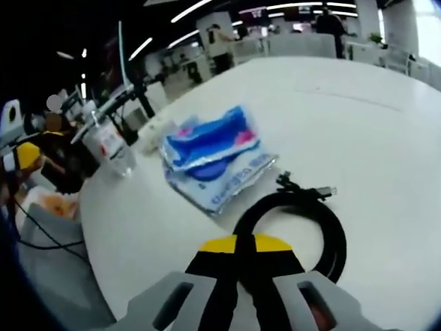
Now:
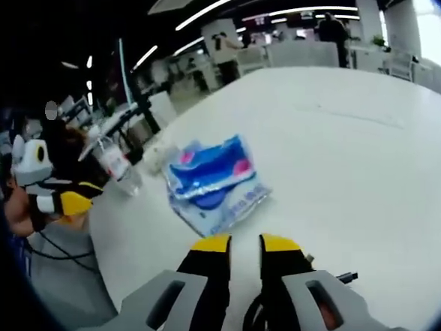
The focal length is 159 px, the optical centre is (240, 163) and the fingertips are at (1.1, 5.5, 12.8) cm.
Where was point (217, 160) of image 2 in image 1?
[218, 131]
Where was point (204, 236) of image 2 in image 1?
[204, 208]
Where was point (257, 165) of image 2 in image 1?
[261, 135]
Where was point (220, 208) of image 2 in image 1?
[222, 177]
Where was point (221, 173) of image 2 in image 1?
[222, 144]
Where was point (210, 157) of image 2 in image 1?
[210, 129]
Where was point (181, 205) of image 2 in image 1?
[179, 178]
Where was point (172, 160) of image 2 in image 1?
[169, 134]
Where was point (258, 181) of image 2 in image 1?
[263, 149]
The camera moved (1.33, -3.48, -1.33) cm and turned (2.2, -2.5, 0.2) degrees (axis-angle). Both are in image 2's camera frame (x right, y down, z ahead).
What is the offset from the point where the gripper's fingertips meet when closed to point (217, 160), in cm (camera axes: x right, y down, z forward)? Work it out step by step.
Same point in image 1: (218, 131)
Lens distortion: too large to triangulate
Depth by eye ≈ 24.6 cm
Right of the camera = (x - centre x) · depth / focal length = (217 - 240) · 24.6 / 159 = -3.6 cm
Down from the camera = (y - centre y) · depth / focal length = (160 - 163) · 24.6 / 159 = -0.5 cm
Offset = (right, down, depth) - fingertips = (-3.6, -0.5, 24.6) - (1.1, 5.5, 12.8) = (-4.7, -6.0, 11.8) cm
Would closing now pinch that exact spot? no
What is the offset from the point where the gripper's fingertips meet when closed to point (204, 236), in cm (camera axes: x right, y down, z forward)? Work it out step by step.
Same point in image 1: (204, 208)
Lens distortion: too large to triangulate
Depth by eye ≈ 18.0 cm
Right of the camera ≈ -4.5 cm
Down from the camera ≈ 9.0 cm
Offset = (right, down, depth) - fingertips = (-4.5, 9.0, 18.0) - (1.1, 5.5, 12.8) = (-5.6, 3.5, 5.2) cm
Would closing now pinch that exact spot? no
